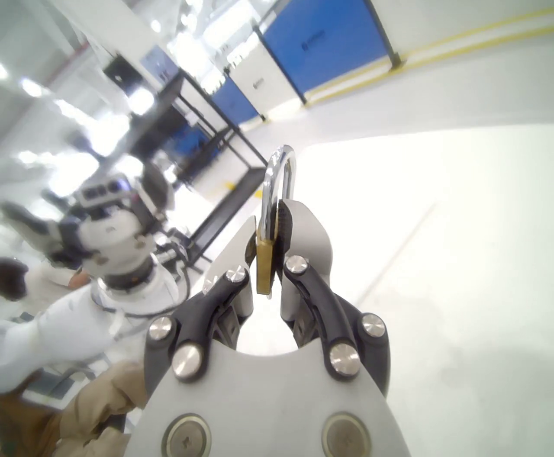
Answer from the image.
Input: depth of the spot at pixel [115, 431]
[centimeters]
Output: I'd estimate 58.3 centimeters.
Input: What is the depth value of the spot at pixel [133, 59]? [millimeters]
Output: The depth is 2415 millimeters.
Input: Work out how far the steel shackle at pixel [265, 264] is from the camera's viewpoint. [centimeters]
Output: About 10.4 centimeters.
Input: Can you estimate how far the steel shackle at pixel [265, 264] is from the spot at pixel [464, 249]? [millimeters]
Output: The distance is about 245 millimeters.
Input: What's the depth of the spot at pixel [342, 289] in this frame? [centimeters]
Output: It's 28.8 centimeters away.
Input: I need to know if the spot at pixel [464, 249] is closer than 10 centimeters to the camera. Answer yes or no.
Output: No.
